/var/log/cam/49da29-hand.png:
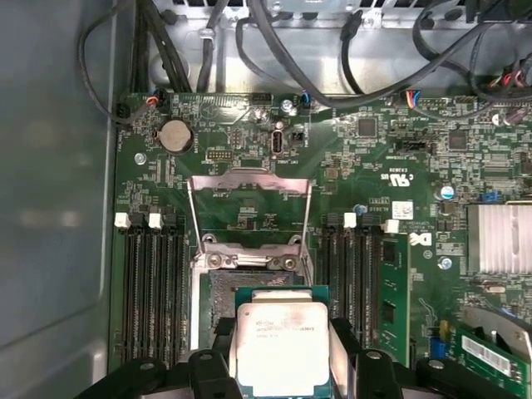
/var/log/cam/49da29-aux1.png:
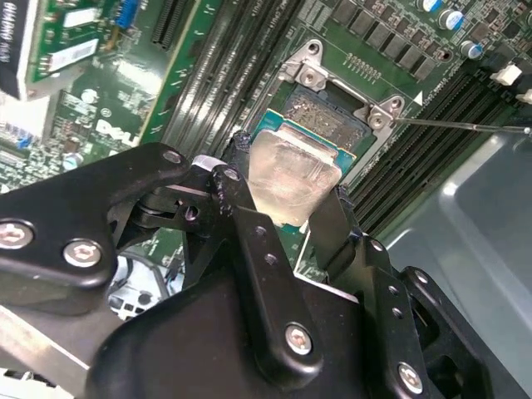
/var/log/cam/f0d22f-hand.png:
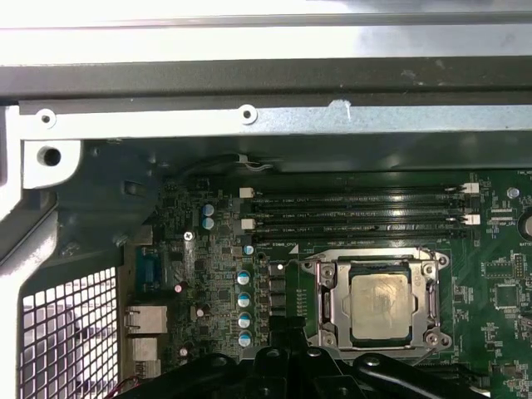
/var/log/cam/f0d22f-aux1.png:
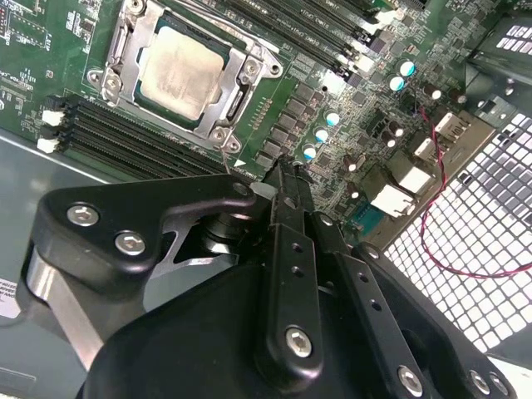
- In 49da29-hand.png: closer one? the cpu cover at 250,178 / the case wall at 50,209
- the case wall
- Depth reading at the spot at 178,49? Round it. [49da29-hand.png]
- 0.23 m
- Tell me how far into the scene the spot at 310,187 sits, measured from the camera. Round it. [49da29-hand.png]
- 0.20 m
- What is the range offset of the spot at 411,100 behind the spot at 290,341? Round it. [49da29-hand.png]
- 0.04 m
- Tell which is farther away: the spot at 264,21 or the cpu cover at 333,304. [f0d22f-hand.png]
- the spot at 264,21
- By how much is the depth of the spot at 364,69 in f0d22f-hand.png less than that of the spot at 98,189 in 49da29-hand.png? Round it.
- 0.12 m
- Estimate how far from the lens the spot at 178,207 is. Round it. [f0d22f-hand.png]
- 0.23 m
